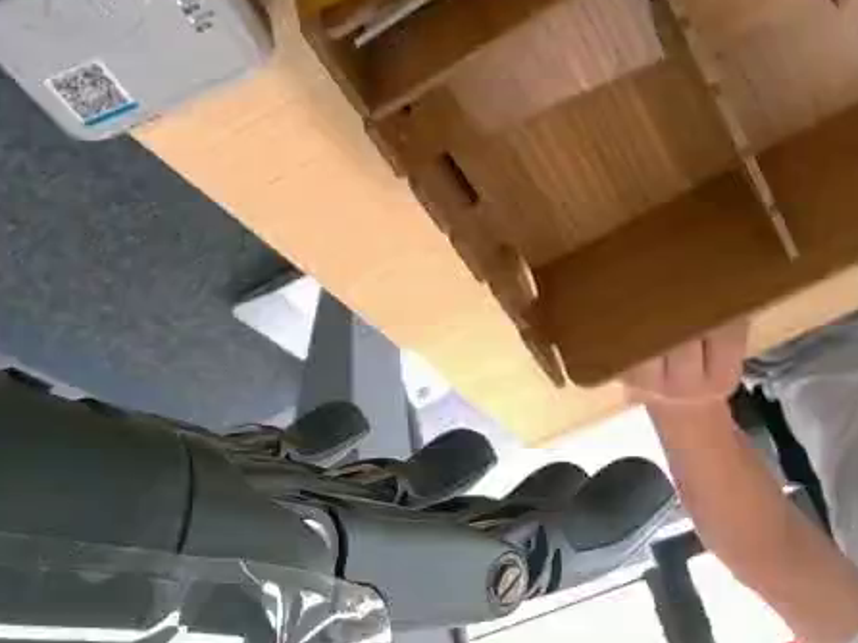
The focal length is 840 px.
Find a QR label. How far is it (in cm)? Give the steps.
Pixel: (83, 85)
Endpoints: (71, 69), (110, 116)
Apparent size = sqrt((110 - 71)^2 + (116 - 69)^2) = 61 px
Actual size: about 2.1 cm
Distance = focal length * actual size / apparent size = 840 * 2.1 / 61 = 28.9 cm
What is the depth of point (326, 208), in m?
0.417
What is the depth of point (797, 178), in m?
0.318
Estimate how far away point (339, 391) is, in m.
1.391
